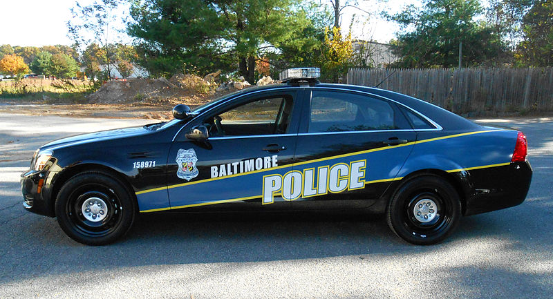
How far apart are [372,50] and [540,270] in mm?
26151

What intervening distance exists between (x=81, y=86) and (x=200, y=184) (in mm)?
29615

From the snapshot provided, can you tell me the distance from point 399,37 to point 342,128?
1129 inches

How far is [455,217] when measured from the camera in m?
3.98

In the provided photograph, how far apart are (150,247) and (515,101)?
1883cm

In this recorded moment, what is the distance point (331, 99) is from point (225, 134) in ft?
3.91

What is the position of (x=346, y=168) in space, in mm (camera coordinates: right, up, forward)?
(696, -185, 3885)

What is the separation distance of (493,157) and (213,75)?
24.0 meters

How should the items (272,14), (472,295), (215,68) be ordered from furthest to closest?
(215,68) > (272,14) > (472,295)

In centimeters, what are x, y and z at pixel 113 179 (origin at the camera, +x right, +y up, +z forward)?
(-160, -30, 383)

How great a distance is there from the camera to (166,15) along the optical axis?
2548cm

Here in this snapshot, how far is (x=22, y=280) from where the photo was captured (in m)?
3.25

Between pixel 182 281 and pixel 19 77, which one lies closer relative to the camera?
pixel 182 281

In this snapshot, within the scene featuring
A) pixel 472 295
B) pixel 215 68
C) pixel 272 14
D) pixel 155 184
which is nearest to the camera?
pixel 472 295

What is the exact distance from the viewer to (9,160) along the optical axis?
343 inches

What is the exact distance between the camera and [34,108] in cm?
2241

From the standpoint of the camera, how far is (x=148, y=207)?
3865mm

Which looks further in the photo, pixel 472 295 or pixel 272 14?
pixel 272 14

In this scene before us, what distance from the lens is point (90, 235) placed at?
12.9 ft

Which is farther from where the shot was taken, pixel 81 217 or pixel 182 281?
pixel 81 217

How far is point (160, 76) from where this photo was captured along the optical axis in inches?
1098

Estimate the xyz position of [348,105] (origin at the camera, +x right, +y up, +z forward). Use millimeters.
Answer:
(753, 466, 4125)

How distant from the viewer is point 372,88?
4.23 meters
